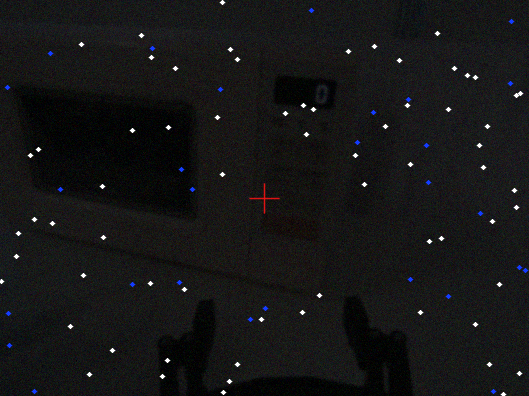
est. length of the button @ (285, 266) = 58 millimetres.
